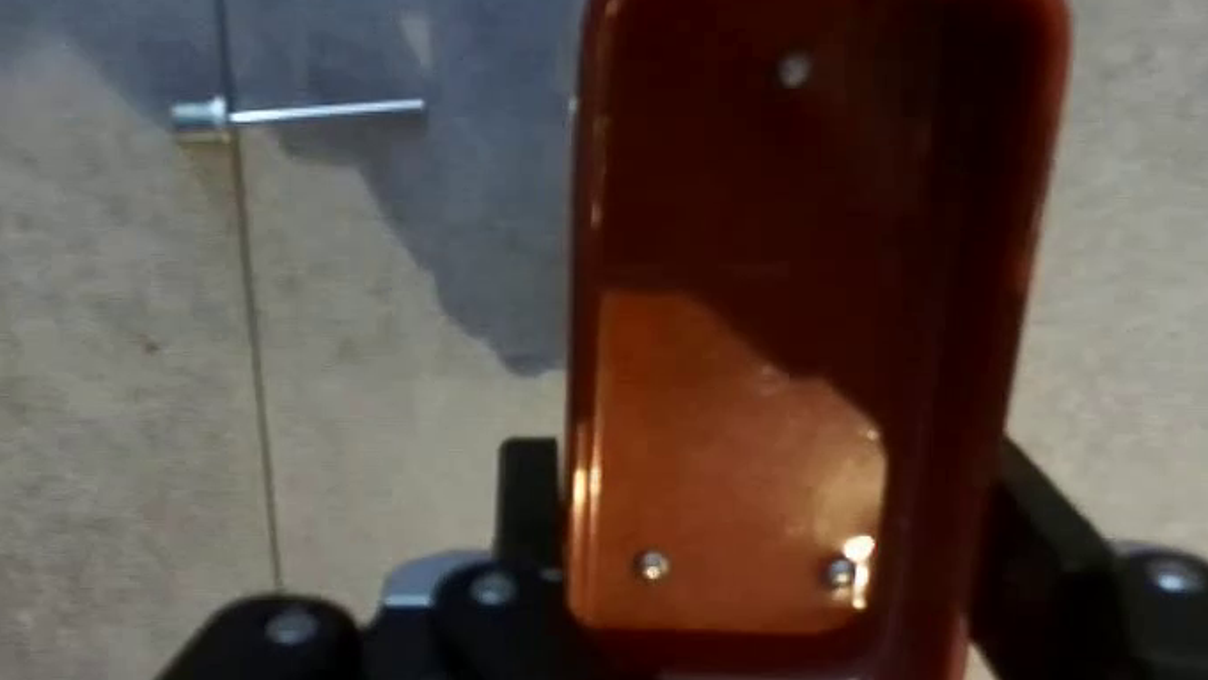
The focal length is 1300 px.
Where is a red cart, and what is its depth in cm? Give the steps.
Pixel: (815, 292)
Edge pixels: (570, 338), (1014, 372)
Size in the image = sqrt((1014 - 570)^2 + (372 - 338)^2) = 445 px
Physical size ≈ 4.8 cm
Depth = focal length * physical size / size in the image = 1300 * 4.8 / 445 = 14.0 cm
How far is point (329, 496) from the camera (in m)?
0.228
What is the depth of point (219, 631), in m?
0.117
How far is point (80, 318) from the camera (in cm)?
21.8
